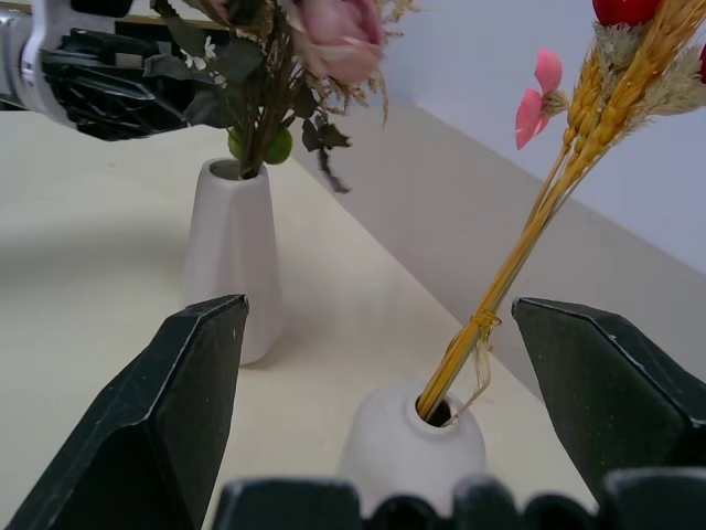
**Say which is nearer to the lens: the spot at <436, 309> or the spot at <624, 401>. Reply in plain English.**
Looking at the spot at <436, 309> and the spot at <624, 401>, the camera sits closer to the spot at <624, 401>.

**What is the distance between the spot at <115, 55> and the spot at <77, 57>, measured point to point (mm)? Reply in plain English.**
From the spot at <115, 55> to the spot at <77, 57> it is 21 millimeters.

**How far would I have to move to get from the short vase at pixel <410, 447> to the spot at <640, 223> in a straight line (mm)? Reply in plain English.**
The distance of the short vase at pixel <410, 447> from the spot at <640, 223> is about 559 millimeters.

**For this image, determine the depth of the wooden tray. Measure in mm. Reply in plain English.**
This image doesn't seem to have a wooden tray in it.

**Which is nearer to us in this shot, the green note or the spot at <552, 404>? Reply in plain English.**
I can't find the green note in this picture.

